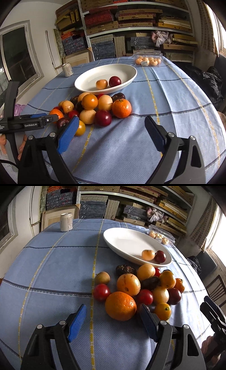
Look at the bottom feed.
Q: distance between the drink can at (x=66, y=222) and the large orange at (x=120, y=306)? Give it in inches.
16.0
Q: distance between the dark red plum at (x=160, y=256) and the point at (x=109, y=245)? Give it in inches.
6.1
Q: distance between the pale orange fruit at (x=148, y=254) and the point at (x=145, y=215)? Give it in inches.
51.2
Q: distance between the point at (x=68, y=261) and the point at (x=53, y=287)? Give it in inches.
3.2
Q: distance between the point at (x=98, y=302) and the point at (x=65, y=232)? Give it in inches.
14.2
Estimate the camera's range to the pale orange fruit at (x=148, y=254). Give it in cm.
22.0
